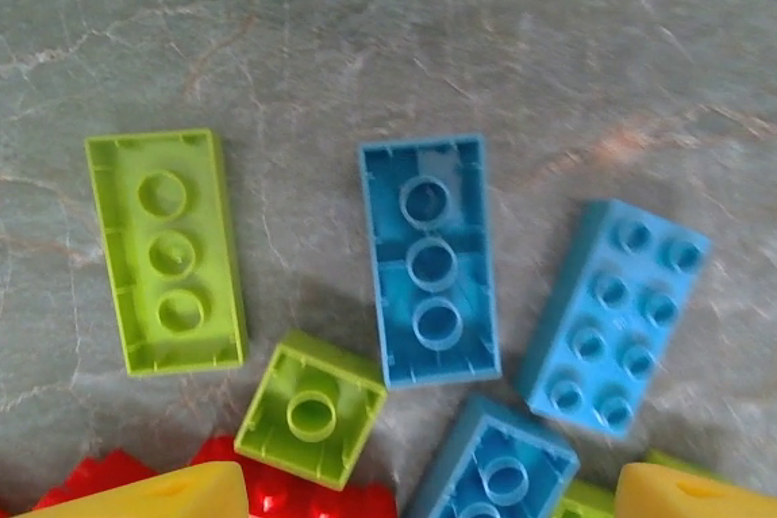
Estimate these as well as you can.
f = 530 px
Find a long blue brick. Give the pixel, then the depth in mm. column 427, row 261, 142 millimeters
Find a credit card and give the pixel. I don't see any credit card in this image.
